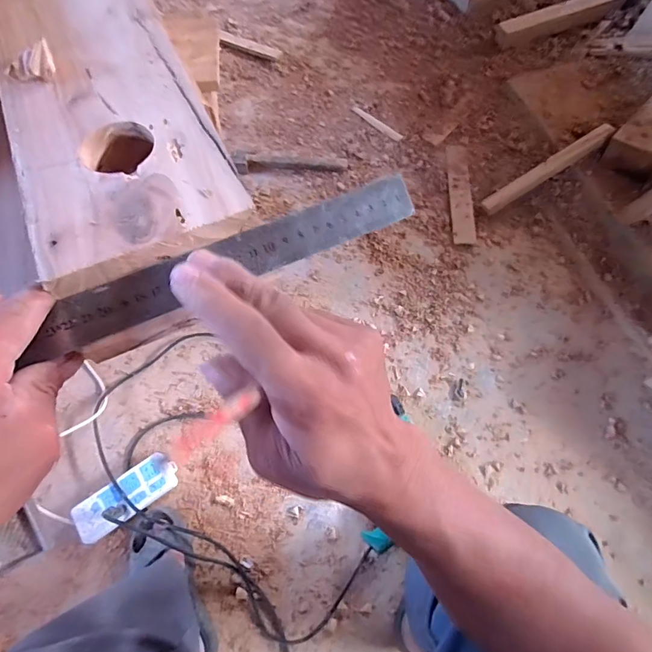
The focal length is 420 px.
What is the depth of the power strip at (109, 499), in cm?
80.5
